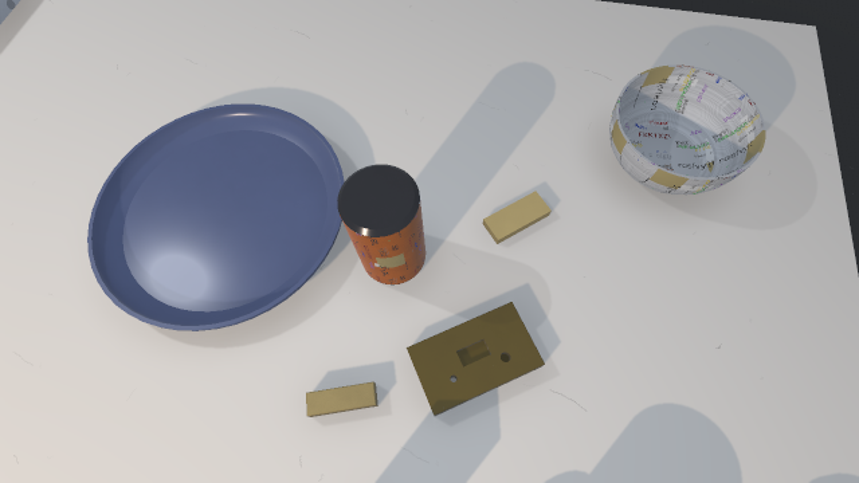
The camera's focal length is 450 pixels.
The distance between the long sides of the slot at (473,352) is 0.015m.
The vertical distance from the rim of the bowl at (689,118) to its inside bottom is 0.062m.
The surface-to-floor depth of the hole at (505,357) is 0.010m.
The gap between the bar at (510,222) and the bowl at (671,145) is 0.085m.
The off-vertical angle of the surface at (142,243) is 90 degrees.
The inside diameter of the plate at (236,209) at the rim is 0.256m.
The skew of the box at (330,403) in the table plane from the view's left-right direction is 9 degrees.
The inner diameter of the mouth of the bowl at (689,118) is 0.135m.
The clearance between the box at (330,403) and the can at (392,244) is 0.094m.
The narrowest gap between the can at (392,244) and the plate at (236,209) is 0.024m.
